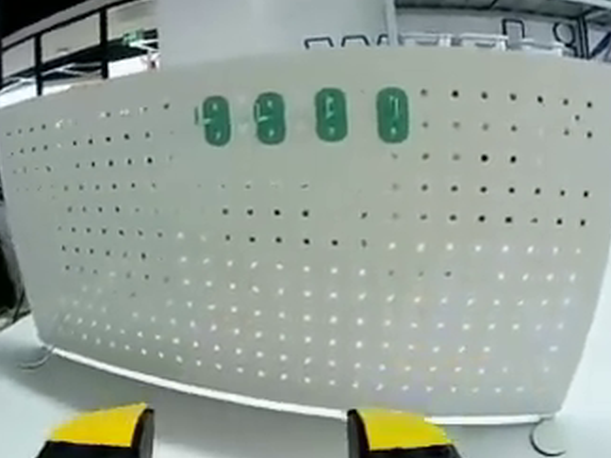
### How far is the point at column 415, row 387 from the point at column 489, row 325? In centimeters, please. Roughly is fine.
Looks like 10 cm.

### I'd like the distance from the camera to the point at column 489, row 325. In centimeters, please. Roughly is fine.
34 cm, roughly.

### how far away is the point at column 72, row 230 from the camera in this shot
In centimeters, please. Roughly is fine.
The point at column 72, row 230 sits about 42 cm away.

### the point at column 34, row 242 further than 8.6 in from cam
yes

